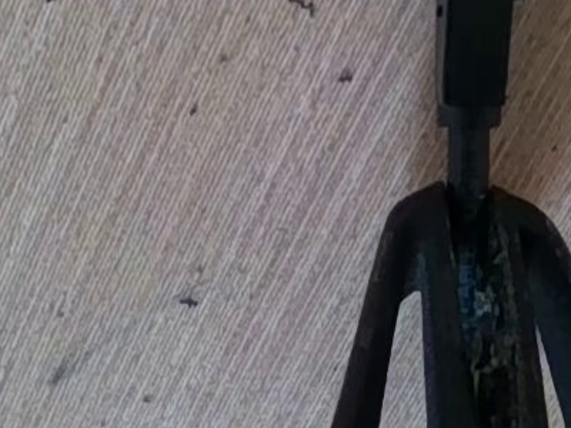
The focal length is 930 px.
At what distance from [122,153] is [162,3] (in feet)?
0.066

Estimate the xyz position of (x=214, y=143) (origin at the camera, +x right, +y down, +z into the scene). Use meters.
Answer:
(-0.009, -0.009, 0.123)

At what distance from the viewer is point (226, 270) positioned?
128 mm

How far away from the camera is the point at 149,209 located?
0.127m

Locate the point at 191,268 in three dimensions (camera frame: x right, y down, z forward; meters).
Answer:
(-0.012, 0.008, 0.128)

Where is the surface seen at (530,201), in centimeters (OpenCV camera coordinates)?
(3.1, -0.2, 11.3)

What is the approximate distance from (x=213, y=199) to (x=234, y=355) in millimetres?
23

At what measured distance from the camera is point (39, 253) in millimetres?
131

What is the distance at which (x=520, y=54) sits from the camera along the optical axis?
0.115 m

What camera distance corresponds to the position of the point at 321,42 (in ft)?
0.388

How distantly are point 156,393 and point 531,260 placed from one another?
0.192 ft

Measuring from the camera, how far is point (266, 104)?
4.77 inches

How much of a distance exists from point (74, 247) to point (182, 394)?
26 mm

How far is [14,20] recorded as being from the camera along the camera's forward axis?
12.3 cm

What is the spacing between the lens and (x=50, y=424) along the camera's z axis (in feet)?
0.452

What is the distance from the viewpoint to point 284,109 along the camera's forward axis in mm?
121

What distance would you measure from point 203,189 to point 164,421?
3.5cm

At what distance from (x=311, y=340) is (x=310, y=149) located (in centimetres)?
2.7
